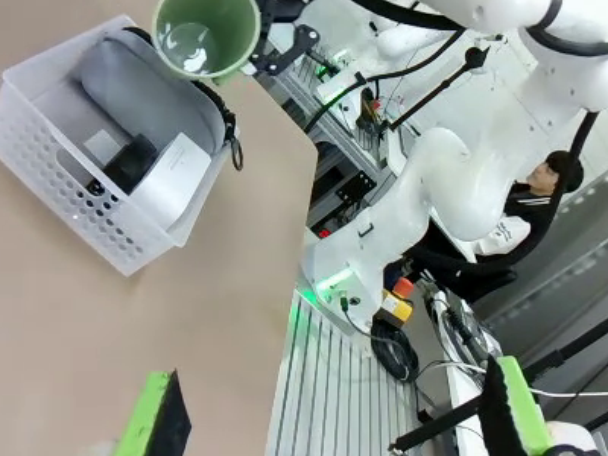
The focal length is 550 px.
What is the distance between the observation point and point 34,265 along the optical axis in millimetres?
414

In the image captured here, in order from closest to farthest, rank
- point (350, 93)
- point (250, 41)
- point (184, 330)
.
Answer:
point (250, 41)
point (184, 330)
point (350, 93)

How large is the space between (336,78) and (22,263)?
70.93 inches

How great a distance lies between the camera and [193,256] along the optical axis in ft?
1.97

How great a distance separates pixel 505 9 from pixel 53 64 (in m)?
0.44

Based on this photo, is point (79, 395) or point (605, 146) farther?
point (605, 146)

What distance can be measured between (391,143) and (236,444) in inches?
74.36

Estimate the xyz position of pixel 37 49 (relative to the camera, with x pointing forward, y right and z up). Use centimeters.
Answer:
(57.2, -31.3, 20.8)

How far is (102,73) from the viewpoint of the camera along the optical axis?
0.58m

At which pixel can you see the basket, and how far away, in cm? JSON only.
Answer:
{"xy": [47, 163], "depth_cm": 43.1}

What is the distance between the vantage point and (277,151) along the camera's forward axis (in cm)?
97.2

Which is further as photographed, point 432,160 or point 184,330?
point 432,160

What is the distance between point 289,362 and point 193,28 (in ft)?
1.86

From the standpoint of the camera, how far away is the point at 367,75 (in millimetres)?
2116

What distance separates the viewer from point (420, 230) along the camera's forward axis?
1.02m

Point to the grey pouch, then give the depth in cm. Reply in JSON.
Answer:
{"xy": [133, 87], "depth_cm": 59.6}

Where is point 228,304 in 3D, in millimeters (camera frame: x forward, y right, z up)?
(599, -82, -85)

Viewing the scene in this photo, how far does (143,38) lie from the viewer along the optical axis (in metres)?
0.60

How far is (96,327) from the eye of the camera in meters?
0.43
